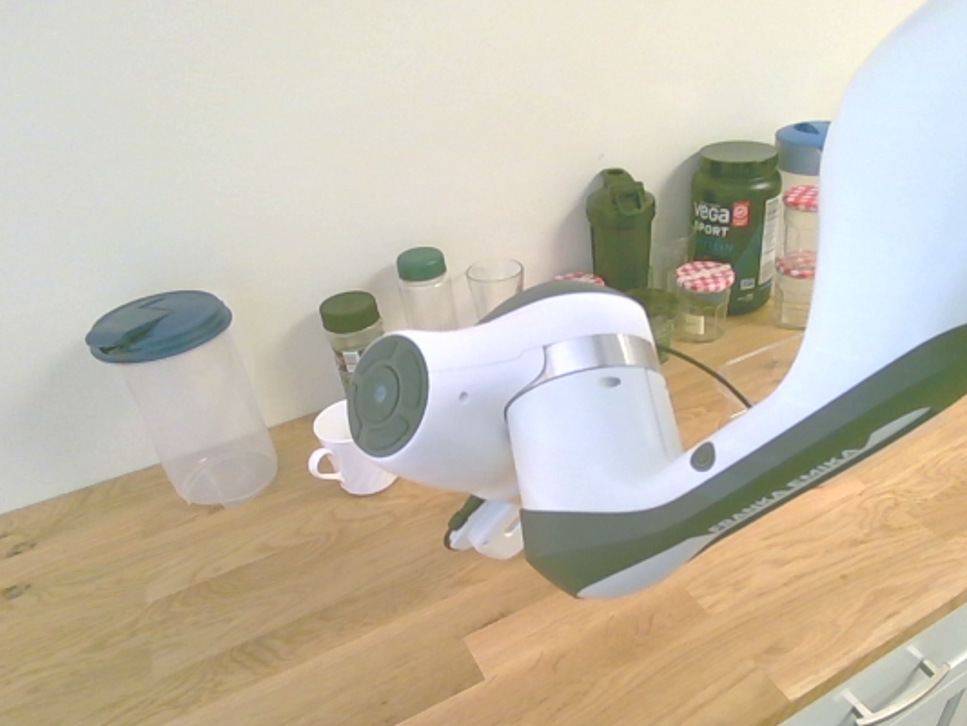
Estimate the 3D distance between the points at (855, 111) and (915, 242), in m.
0.06
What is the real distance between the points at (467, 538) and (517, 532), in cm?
4.7
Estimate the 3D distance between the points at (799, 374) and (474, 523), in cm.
32.9
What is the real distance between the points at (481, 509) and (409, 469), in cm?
15.5
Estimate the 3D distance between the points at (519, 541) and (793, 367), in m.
0.36
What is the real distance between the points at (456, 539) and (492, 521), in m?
0.03
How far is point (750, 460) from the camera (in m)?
0.31
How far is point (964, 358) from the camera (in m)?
0.26
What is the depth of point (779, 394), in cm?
29.9
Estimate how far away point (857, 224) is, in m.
0.26
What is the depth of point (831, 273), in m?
0.27
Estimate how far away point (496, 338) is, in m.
0.39
